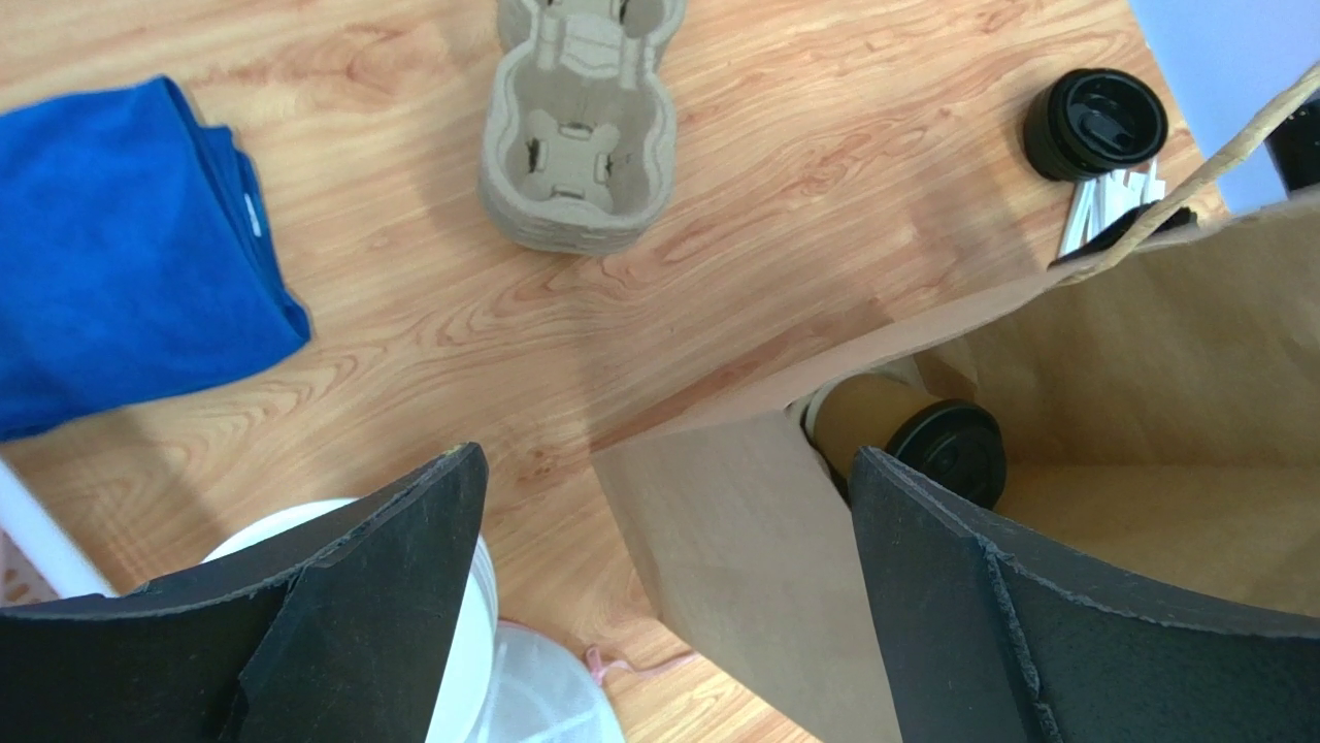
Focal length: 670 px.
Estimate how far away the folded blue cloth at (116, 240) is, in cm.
35.6
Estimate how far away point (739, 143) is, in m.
0.498
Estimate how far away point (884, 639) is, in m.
0.123
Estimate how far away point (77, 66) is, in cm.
37.9
